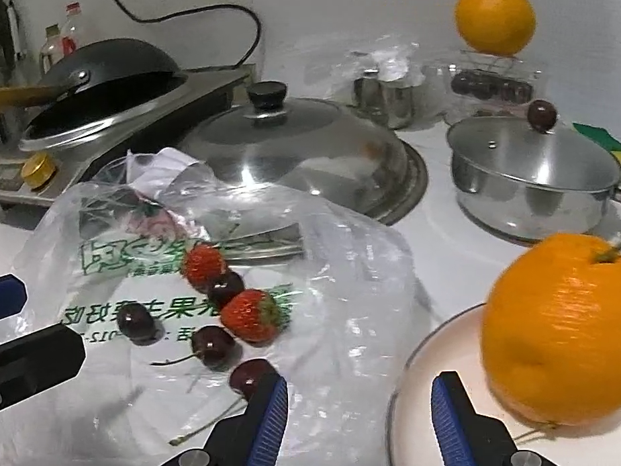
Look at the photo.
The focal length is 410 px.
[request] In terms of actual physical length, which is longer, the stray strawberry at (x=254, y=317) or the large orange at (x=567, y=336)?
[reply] large orange
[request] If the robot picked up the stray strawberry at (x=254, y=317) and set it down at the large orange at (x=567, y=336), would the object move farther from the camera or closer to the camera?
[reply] closer
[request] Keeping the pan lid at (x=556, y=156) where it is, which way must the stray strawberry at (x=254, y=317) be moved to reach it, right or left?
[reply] right
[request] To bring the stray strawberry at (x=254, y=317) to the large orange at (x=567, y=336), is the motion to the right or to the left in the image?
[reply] right
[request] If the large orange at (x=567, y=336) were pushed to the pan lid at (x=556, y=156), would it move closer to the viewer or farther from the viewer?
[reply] farther
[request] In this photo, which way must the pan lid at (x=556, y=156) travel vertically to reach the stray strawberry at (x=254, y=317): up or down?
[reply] down
